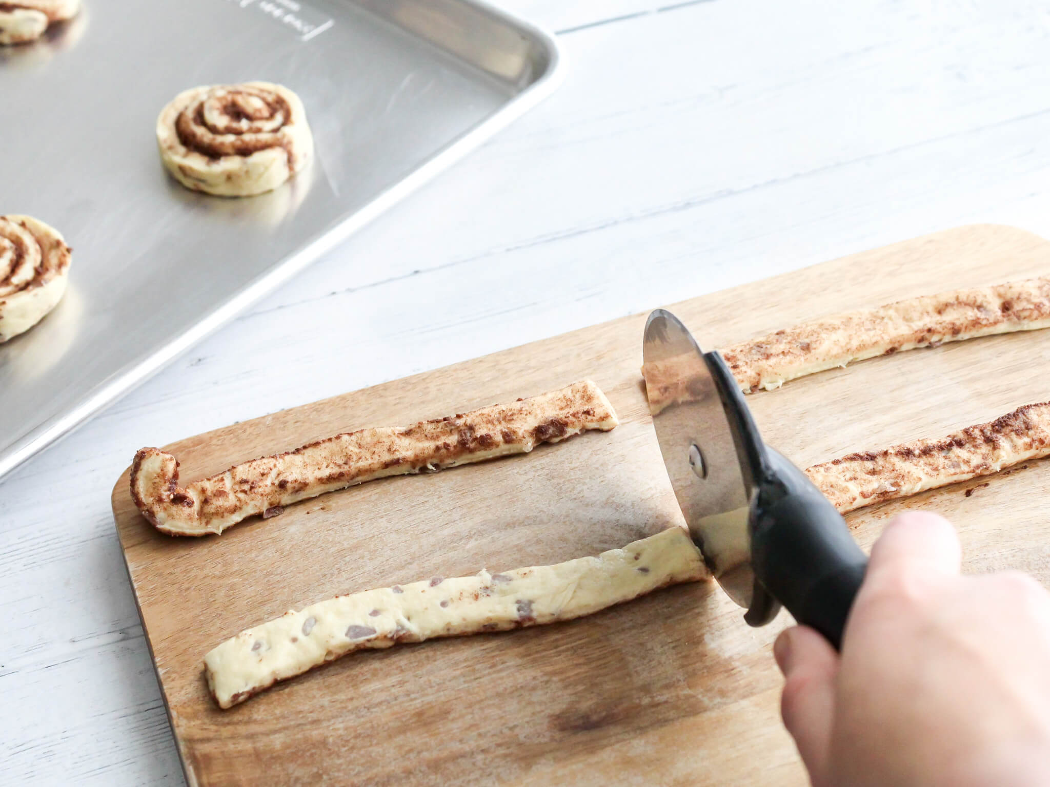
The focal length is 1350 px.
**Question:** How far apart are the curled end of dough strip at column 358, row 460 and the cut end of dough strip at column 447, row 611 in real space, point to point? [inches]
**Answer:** About 2.6 inches.

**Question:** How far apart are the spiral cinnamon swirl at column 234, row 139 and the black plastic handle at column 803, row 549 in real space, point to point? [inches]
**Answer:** About 12.7 inches.

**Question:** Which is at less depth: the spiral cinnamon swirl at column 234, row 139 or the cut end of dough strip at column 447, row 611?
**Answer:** The cut end of dough strip is nearer.

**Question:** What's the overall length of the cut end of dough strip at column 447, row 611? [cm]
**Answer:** around 15.8 centimetres

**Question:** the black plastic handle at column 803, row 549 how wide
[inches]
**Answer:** My estimate is 1.1 inches.

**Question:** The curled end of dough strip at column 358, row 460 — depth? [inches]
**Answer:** I'd say 18.0 inches.

